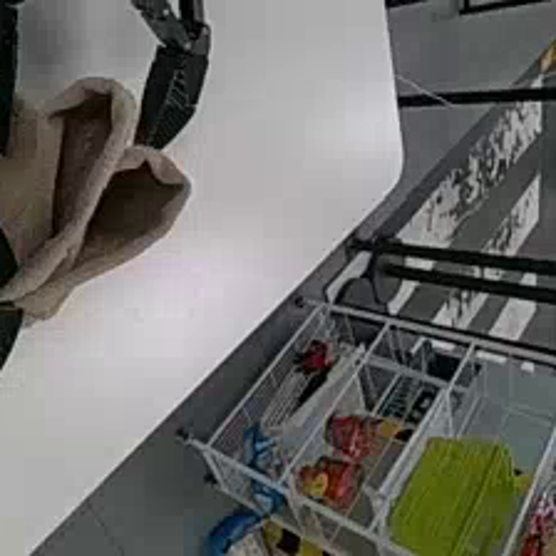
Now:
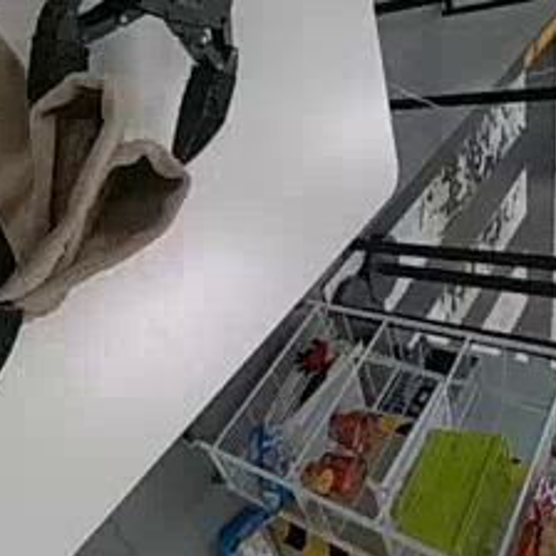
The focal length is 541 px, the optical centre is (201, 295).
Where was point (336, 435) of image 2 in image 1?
[332, 439]
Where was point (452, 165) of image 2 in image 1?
[464, 167]
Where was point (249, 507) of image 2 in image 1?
[240, 510]
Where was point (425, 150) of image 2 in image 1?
[435, 151]
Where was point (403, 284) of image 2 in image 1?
[408, 287]
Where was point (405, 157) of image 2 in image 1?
[413, 157]
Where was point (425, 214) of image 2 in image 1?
[434, 217]
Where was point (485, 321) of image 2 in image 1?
[491, 328]
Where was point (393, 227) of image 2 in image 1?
[400, 229]
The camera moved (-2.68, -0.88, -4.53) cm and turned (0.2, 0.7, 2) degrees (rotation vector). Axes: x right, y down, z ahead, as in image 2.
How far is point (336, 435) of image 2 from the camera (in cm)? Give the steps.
Match in image 1: (332, 439)
Lens distortion: small
Corrected for the turn = (332, 439) rotated by (-0.2, -0.7, -2) degrees = (330, 436)
Disparity in x = 330 - 336 = -6 px, too small to triangulate
Depth: about 160.6 cm
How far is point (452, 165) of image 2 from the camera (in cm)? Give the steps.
Match in image 1: (464, 167)
Lens distortion: small
Corrected for the turn = (464, 167) rotated by (-0.2, -0.7, -2) degrees = (451, 161)
Disparity in y = 161 - 165 = -4 px, too small to triangulate
Depth: about 304.3 cm
